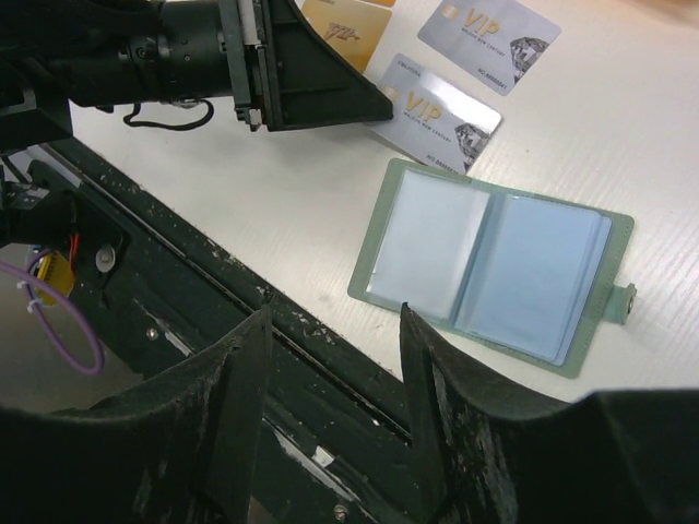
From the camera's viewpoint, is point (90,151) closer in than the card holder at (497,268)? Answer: nope
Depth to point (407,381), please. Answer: 135mm
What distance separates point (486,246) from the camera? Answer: 282mm
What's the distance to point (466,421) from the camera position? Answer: 66mm
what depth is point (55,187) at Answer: 481mm
